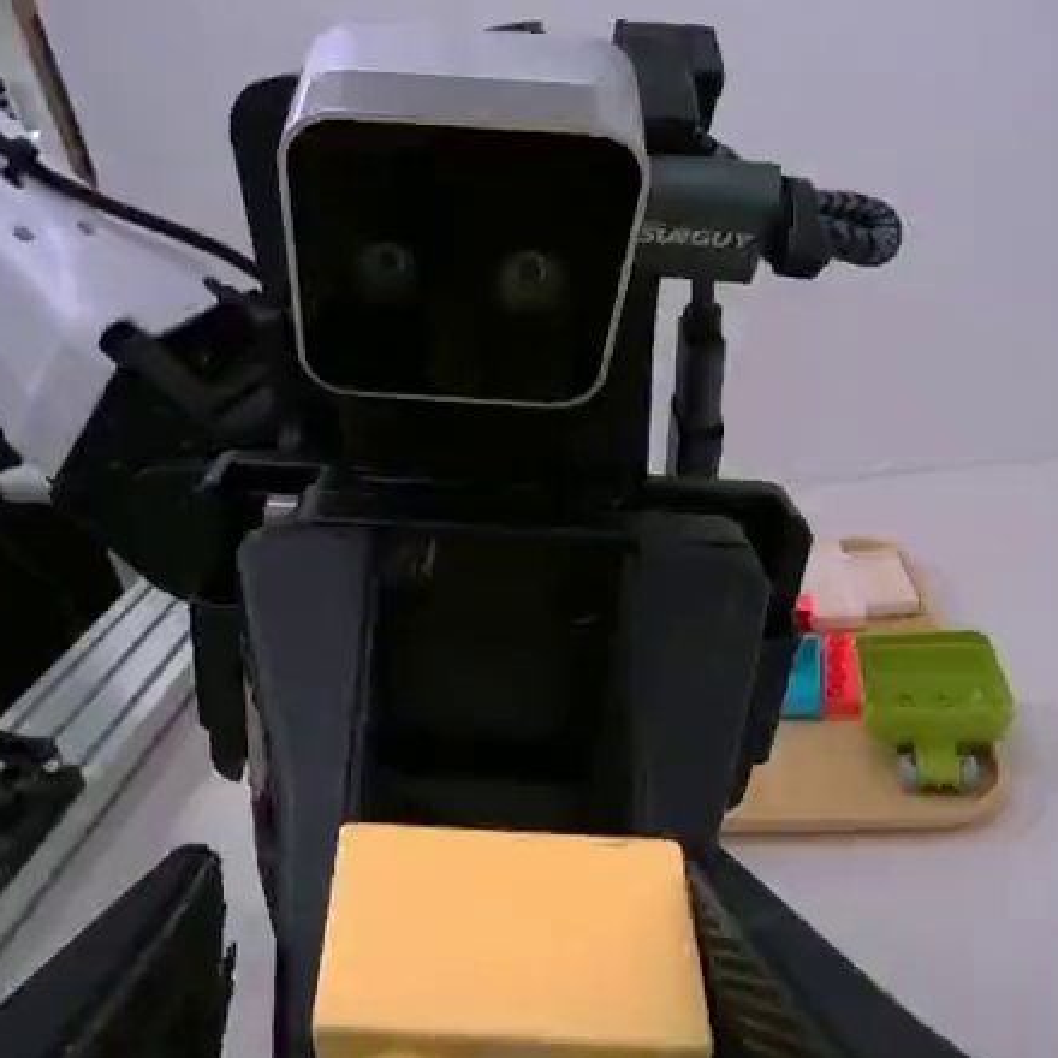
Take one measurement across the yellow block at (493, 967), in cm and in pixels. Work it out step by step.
True span ≈ 3.2 cm
Edges: (321, 967), (698, 967)
Span in the image = 698 − 321 = 377 px
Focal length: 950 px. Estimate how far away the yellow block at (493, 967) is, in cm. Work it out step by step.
Depth = focal length × true span ÷ span in the image = 950 × 3.2 ÷ 377 = 8.1 cm
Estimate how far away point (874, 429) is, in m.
0.725
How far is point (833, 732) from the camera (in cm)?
49.9
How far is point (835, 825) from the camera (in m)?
0.439
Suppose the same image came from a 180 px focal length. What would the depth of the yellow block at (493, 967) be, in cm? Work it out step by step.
Depth = focal length × true span ÷ span in the image = 180 × 3.2 ÷ 377 = 1.5 cm
